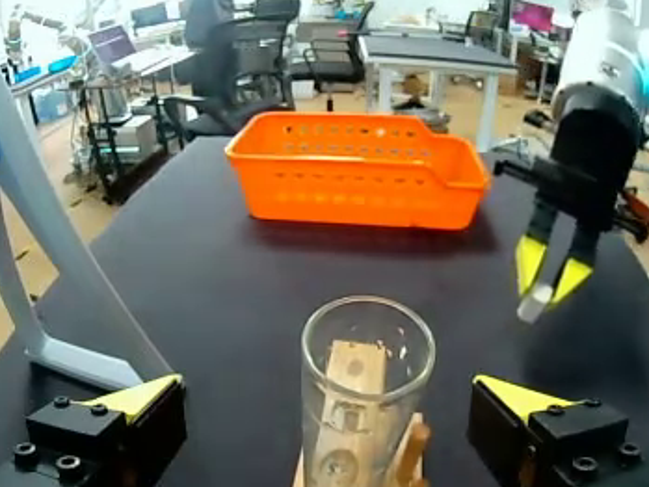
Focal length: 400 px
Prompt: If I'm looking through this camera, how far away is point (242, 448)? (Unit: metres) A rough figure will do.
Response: Maybe 0.24 metres.

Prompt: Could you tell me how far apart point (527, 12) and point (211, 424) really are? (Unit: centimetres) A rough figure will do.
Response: roughly 534 centimetres

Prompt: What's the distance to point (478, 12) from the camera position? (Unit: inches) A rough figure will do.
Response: Maybe 146 inches.

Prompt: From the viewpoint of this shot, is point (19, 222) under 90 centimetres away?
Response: no

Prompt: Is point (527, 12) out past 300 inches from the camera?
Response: no

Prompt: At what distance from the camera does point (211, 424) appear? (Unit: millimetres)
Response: It's roughly 259 millimetres from the lens.

